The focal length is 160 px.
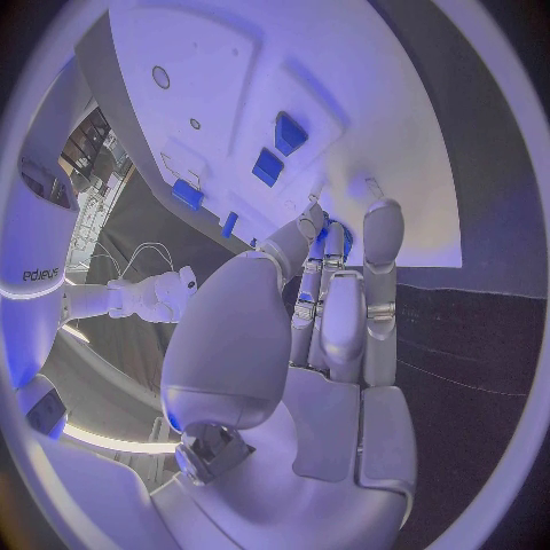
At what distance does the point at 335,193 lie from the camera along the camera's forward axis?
0.445ft

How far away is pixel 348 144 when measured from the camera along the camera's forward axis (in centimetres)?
8.9

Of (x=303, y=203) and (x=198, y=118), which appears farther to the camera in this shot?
(x=303, y=203)

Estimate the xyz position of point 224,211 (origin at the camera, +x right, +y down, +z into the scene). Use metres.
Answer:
(-0.111, -0.106, 0.299)

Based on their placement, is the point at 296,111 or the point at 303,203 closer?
the point at 296,111

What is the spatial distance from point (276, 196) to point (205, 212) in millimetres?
301

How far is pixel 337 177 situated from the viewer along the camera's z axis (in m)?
0.119

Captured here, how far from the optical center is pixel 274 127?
97 millimetres

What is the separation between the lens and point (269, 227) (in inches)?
10.55

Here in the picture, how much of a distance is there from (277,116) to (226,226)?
188 mm

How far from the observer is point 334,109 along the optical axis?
0.236ft

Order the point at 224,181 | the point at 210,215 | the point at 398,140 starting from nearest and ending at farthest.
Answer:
the point at 398,140
the point at 224,181
the point at 210,215

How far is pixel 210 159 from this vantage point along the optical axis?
168mm

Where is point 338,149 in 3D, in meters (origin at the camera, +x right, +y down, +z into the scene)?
(0.045, -0.075, 0.096)

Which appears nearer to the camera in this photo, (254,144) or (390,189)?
(390,189)

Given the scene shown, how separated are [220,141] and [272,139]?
0.061 meters

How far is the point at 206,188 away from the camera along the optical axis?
24.7 cm

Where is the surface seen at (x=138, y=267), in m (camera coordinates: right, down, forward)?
(-1.064, -0.048, 0.897)

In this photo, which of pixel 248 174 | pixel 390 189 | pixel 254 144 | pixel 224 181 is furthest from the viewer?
pixel 224 181

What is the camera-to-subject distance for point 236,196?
0.741 ft

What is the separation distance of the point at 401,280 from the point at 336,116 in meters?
0.224

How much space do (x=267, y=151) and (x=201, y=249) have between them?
3.441 ft

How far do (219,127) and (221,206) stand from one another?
0.180 metres
